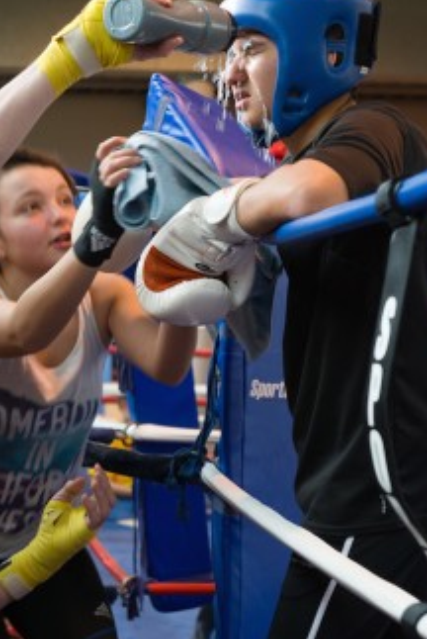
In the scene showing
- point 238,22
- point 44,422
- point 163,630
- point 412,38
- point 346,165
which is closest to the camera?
point 346,165

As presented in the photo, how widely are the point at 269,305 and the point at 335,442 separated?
1.01 ft

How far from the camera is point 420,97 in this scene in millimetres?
13790

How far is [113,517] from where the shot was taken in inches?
258

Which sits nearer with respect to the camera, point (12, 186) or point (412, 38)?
point (12, 186)

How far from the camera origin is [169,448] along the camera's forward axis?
329cm

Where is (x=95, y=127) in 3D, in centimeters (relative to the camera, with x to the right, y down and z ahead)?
(-114, -186, 1315)

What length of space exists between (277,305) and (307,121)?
1.68 ft

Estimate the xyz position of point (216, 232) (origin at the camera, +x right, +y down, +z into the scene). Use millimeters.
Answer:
(3, -100, 1563)

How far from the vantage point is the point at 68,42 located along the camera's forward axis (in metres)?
1.53

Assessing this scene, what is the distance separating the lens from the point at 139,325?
2.23 m

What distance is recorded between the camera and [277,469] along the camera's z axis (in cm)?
229

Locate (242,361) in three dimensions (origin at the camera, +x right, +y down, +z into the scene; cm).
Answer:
(5, 7, 230)

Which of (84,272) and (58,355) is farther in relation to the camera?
(58,355)

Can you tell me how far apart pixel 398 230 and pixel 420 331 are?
0.35m

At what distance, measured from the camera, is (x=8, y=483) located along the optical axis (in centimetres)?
215

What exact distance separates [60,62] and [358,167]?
0.35m

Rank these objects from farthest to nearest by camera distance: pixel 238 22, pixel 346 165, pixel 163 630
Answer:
pixel 163 630 > pixel 238 22 > pixel 346 165

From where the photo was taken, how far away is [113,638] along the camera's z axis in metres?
2.13

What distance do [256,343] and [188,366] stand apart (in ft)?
1.39

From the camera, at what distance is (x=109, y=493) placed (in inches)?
73.0

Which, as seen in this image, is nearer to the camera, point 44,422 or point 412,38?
point 44,422

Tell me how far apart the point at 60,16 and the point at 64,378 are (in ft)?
32.4
